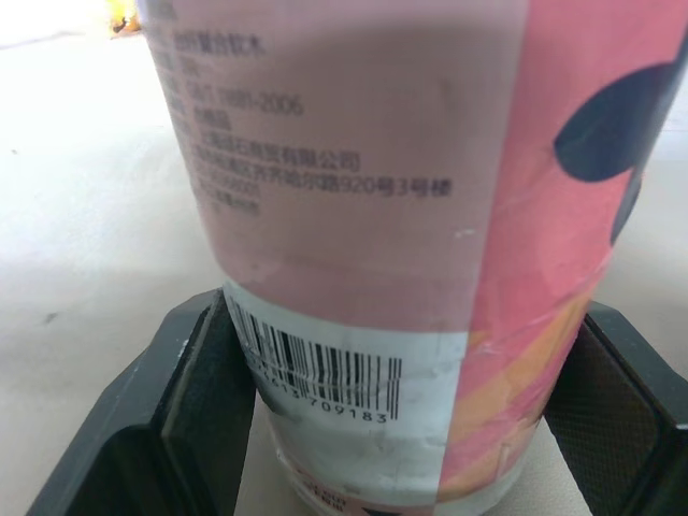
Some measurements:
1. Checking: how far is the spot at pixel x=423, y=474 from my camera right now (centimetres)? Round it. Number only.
6
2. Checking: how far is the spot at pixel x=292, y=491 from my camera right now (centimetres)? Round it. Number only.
8
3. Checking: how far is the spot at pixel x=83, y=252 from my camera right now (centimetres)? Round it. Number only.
14
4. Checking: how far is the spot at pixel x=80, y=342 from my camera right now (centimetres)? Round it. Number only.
11
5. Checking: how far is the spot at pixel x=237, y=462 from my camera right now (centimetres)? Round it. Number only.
7
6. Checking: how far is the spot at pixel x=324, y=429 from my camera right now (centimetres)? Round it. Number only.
6
